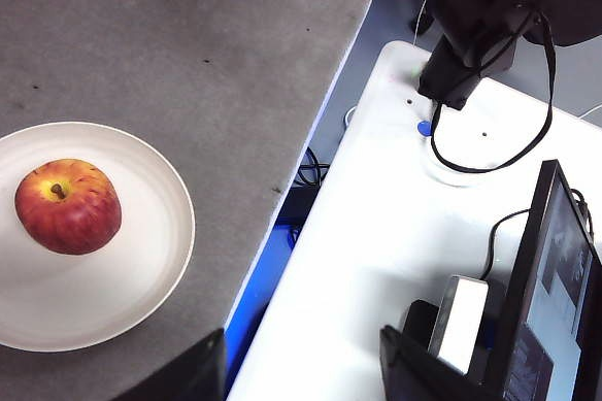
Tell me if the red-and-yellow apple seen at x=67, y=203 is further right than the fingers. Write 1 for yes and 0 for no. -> 0
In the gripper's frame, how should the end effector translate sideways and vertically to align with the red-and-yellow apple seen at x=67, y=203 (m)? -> left: 0.179 / down: 0.022
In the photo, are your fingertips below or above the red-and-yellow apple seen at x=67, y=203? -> below
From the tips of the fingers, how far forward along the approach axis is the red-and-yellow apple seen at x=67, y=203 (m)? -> 0.232
